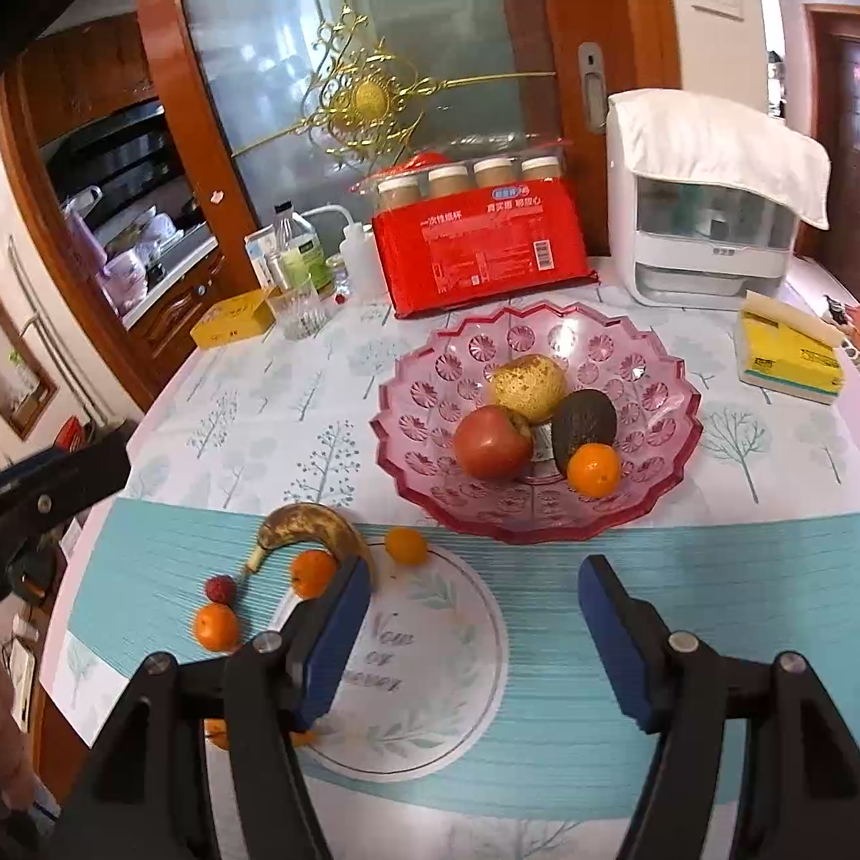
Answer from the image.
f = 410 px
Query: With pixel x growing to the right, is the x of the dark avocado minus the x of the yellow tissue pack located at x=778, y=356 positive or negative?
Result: negative
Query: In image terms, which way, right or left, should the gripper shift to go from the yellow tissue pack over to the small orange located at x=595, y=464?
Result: left
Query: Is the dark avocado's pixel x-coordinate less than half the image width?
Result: no
